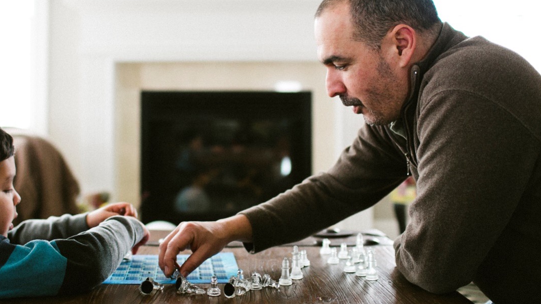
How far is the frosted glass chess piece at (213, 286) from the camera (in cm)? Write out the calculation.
Edge pixels: (213, 275), (213, 296)
Real size ≈ 3.7 cm
Apparent size = 296 − 275 = 21 px
Focal length ≈ 520 px
Distance = focal length × real size ÷ apparent size = 520 × 3.7 ÷ 21 = 91.6 cm
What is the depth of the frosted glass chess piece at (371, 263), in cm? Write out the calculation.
Edge pixels: (371, 250), (368, 280)
Real size ≈ 6.1 cm
Apparent size = √((371 − 368)² + (280 − 250)²) = 30 px
Distance = focal length × real size ÷ apparent size = 520 × 6.1 ÷ 30 = 105.7 cm
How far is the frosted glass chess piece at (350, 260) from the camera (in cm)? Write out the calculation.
Edge pixels: (354, 248), (354, 273)
Real size ≈ 5.2 cm
Apparent size = 273 − 248 = 25 px
Distance = focal length × real size ÷ apparent size = 520 × 5.2 ÷ 25 = 108.2 cm
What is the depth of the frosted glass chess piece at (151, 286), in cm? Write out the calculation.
Edge pixels: (139, 286), (163, 286)
Real size ≈ 4.2 cm
Apparent size = 163 − 139 = 24 px
Distance = focal length × real size ÷ apparent size = 520 × 4.2 ÷ 24 = 91.0 cm
